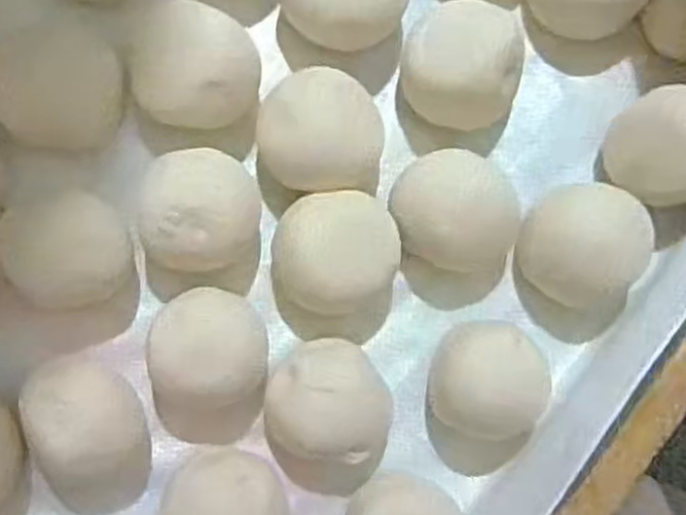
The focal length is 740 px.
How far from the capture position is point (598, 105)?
388mm

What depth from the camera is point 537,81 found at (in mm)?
384

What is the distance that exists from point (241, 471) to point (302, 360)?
0.178ft

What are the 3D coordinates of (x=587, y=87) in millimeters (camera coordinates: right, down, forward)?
(115, -80, 388)

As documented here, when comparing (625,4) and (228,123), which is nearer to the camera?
(228,123)

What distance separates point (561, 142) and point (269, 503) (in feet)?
0.730

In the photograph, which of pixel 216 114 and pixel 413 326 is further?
pixel 413 326

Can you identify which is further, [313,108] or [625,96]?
[625,96]

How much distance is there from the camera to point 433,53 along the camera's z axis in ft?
1.112

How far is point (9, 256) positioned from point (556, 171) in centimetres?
25.8

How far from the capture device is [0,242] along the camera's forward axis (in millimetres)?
297

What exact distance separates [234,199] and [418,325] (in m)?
0.111

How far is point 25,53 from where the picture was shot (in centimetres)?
32.0

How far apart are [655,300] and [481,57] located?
0.418 ft

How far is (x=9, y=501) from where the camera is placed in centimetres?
30.1

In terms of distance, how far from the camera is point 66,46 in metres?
0.330

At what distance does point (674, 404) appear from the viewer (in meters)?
0.317

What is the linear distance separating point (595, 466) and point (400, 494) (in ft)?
0.264

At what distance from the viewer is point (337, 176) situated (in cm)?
34.5

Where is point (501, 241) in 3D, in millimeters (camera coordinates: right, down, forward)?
(70, -5, 349)

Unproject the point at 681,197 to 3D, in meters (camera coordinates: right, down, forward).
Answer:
(0.147, -0.024, 0.354)
